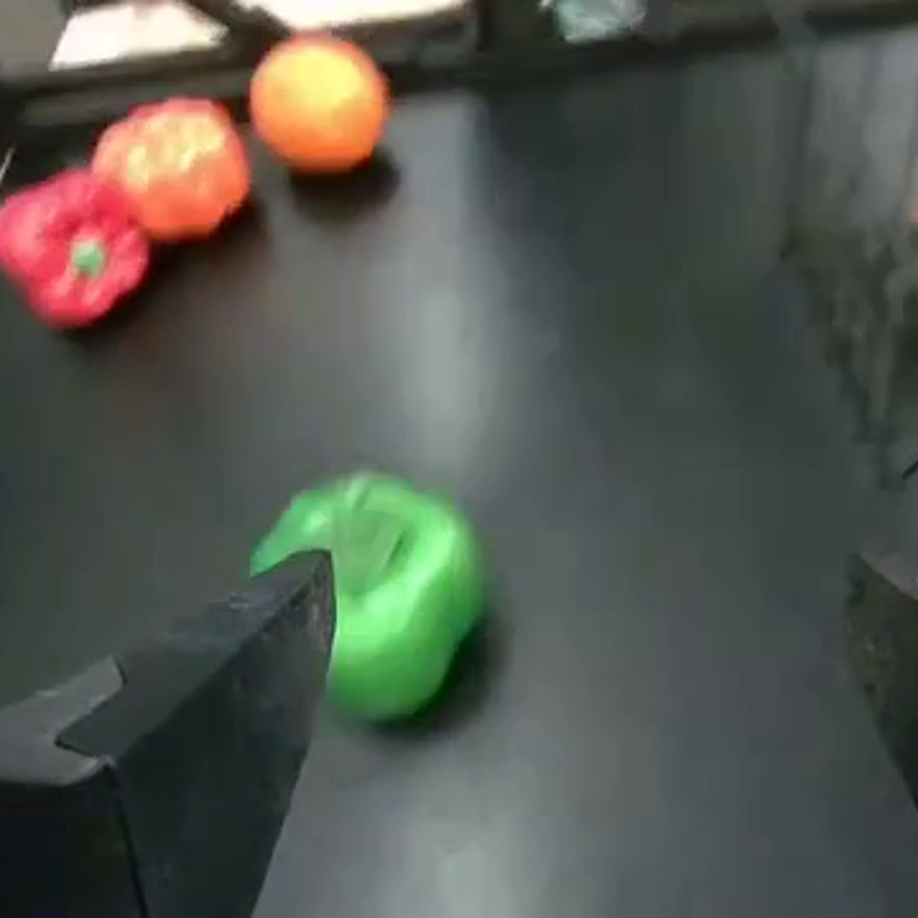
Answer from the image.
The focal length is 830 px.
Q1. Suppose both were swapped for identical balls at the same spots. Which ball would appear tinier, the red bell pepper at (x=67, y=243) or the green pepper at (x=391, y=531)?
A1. the red bell pepper

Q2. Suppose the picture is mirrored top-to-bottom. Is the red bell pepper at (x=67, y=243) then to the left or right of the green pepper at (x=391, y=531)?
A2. left

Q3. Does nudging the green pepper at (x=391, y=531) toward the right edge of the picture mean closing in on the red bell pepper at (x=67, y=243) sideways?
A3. no

